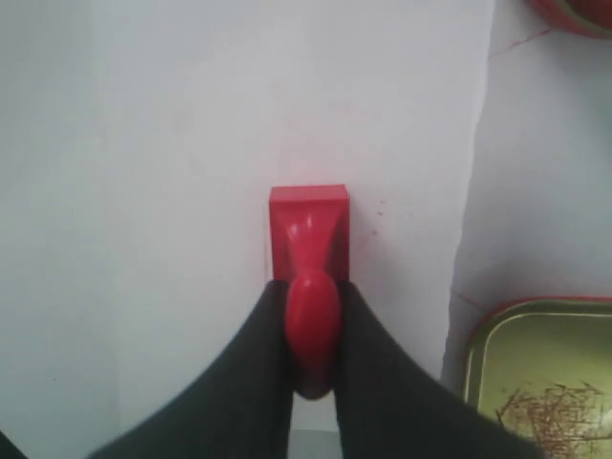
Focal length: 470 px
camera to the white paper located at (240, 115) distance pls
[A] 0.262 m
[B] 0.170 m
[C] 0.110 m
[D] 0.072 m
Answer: [B] 0.170 m
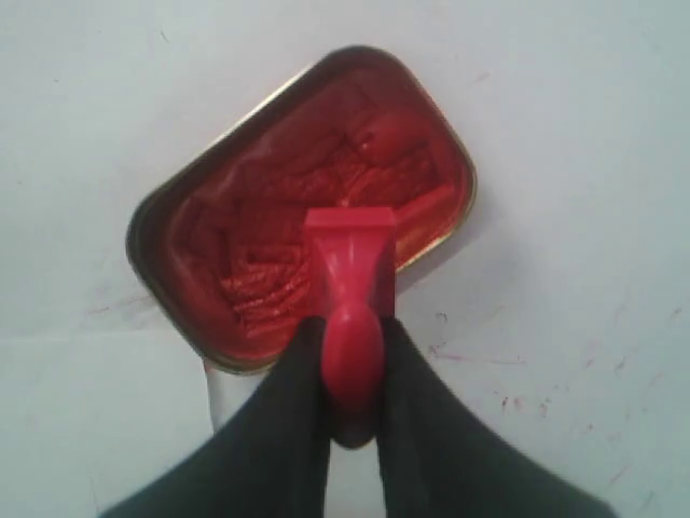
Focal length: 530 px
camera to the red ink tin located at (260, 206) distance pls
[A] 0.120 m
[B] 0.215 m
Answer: [B] 0.215 m
